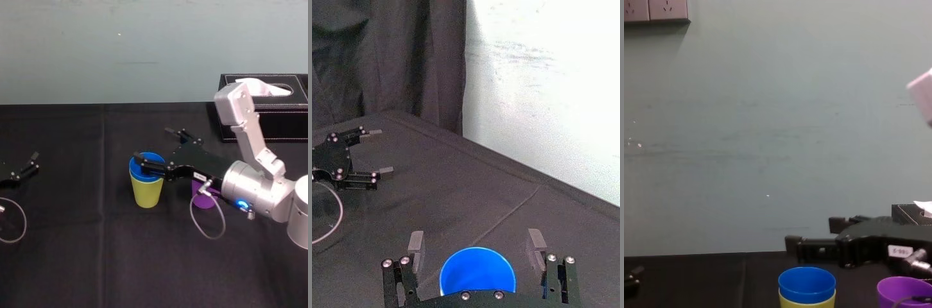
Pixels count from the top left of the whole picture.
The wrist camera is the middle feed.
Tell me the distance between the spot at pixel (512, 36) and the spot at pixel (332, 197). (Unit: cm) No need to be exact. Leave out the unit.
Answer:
65
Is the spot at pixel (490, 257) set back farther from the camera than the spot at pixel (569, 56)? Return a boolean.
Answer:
false
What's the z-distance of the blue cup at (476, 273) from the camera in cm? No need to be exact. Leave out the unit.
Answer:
24
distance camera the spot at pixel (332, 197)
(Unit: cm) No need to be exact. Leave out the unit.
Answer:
45
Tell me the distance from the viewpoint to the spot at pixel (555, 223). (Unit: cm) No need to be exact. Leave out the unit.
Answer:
39
